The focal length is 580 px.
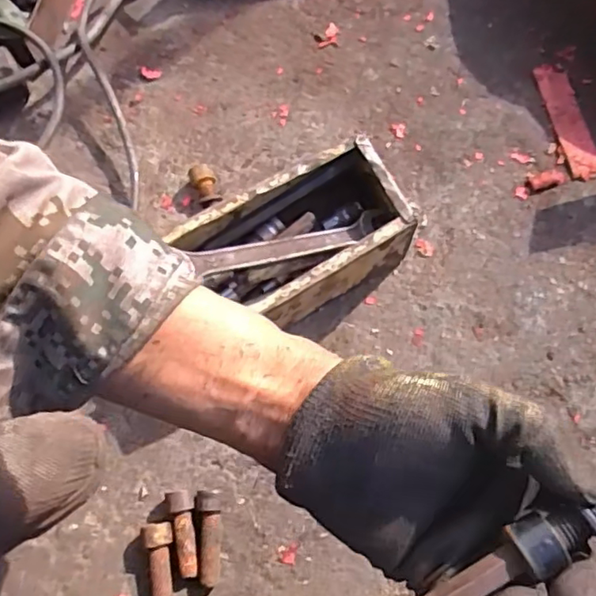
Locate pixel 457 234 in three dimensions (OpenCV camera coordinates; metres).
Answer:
(0.155, -0.061, 0.552)

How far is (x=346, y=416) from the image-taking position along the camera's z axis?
0.830ft

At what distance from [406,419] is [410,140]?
0.414m

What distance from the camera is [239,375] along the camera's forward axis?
0.919ft

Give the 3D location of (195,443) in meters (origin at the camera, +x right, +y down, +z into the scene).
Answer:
(-0.087, 0.123, 0.496)

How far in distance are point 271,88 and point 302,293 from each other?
10.74 inches

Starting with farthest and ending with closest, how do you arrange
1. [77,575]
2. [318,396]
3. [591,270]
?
[591,270] → [77,575] → [318,396]

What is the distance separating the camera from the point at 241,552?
0.467 metres

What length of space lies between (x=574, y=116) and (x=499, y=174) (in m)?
0.105

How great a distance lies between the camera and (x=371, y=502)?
0.822ft

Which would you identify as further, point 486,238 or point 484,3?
point 484,3

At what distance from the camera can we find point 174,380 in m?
0.286

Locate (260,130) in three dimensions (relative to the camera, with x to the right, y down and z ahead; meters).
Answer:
(-0.038, -0.173, 0.602)

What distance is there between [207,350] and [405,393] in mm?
100

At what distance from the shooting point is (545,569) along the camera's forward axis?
0.222 m

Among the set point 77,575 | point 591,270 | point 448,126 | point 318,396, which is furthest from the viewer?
point 448,126

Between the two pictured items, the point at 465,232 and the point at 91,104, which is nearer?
the point at 465,232

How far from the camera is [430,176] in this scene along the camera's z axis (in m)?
0.574

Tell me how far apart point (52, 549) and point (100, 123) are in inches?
16.25

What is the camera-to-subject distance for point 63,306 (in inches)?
10.73

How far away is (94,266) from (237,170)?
325 millimetres

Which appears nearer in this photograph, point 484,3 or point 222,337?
point 222,337

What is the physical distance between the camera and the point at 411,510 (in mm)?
251
